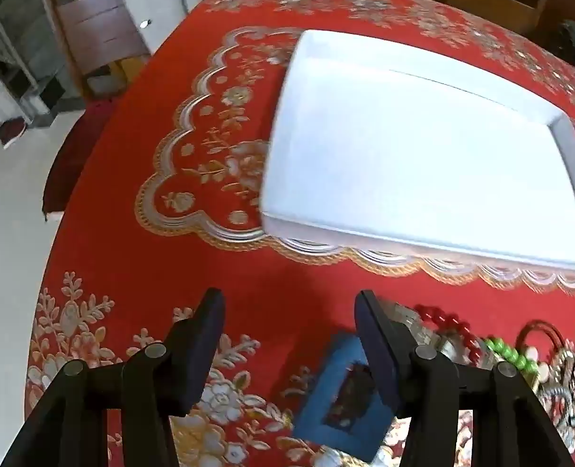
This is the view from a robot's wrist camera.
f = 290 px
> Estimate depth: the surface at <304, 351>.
16.2 cm
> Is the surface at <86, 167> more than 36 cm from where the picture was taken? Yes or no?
no
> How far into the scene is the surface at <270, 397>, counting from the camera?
15.2 cm
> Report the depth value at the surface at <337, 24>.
29.8 cm
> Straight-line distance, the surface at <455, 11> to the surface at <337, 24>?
29.9 cm
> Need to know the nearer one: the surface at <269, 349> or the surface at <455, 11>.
the surface at <269, 349>
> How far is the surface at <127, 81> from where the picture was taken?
106.4 cm
